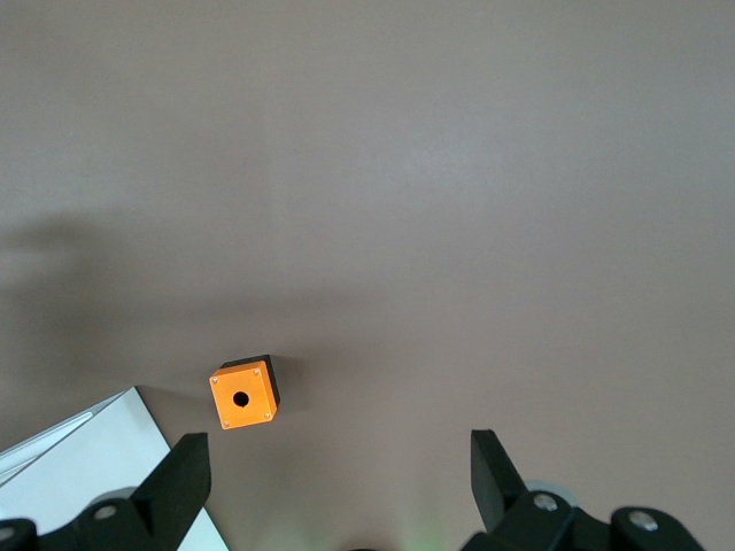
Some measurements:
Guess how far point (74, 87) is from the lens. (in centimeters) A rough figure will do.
61

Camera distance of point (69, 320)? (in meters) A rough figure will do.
0.66

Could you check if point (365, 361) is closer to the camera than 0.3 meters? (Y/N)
N

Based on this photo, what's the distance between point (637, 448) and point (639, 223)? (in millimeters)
351

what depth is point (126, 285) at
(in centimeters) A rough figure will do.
65

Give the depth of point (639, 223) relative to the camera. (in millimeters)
640

